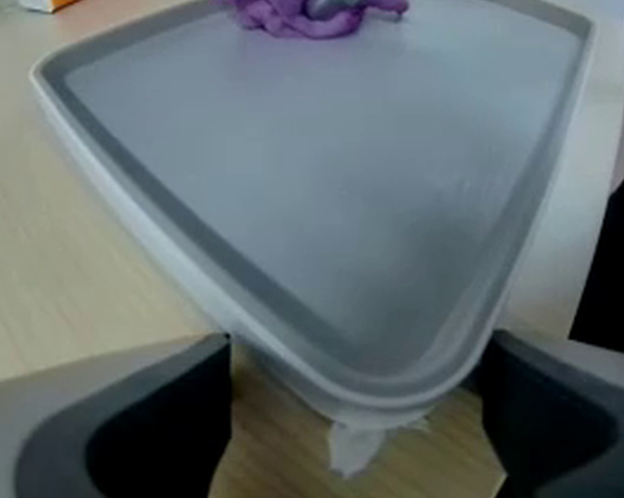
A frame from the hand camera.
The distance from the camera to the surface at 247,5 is 19.9 centimetres.
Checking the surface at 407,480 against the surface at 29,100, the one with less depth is the surface at 407,480.
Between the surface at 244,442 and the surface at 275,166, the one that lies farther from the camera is the surface at 275,166.
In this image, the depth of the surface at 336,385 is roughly 7.7 centimetres.
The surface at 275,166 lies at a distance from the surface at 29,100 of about 20.0 centimetres.
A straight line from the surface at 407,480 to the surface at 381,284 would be 5.9 centimetres long.
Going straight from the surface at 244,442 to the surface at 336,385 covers 4.2 centimetres.
